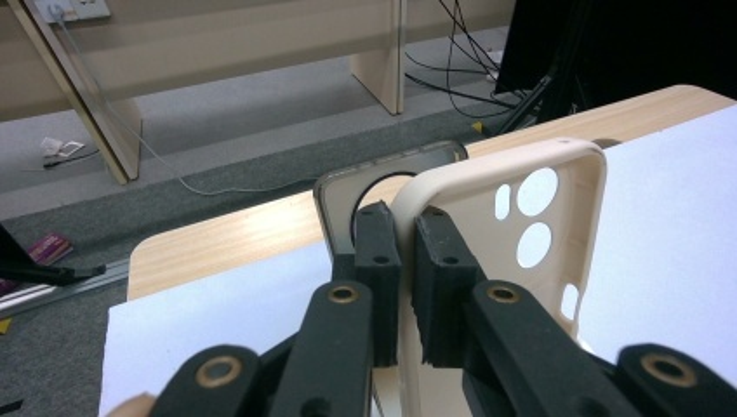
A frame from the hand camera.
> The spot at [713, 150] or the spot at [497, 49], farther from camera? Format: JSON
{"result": "spot at [497, 49]"}
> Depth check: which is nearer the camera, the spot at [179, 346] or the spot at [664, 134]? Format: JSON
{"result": "spot at [179, 346]"}
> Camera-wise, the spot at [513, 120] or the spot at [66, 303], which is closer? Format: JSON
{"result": "spot at [66, 303]"}
